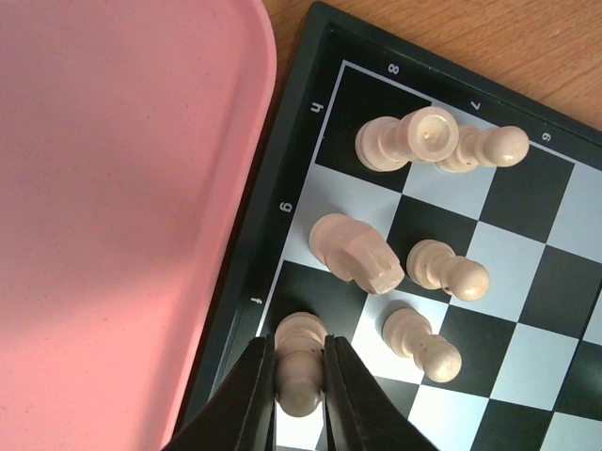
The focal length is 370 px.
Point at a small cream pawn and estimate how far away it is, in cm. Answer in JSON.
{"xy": [435, 267], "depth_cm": 11.3}
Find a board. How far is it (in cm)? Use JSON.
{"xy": [525, 392], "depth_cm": 14.4}
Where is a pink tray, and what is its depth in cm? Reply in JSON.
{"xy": [134, 101], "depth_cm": 11.4}
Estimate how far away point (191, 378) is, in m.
0.119
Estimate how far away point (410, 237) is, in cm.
12.5
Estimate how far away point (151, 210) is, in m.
0.119
